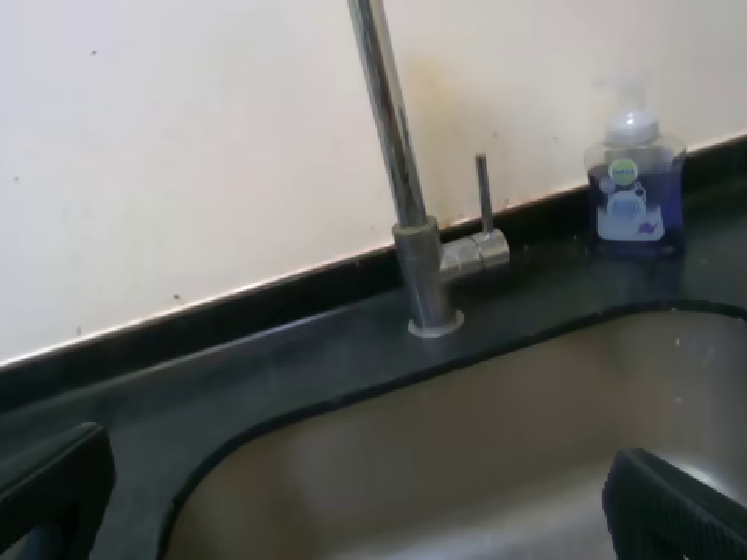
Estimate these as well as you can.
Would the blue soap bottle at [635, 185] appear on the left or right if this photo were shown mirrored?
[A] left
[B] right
[A] left

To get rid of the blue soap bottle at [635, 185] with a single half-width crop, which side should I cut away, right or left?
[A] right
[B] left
[A] right

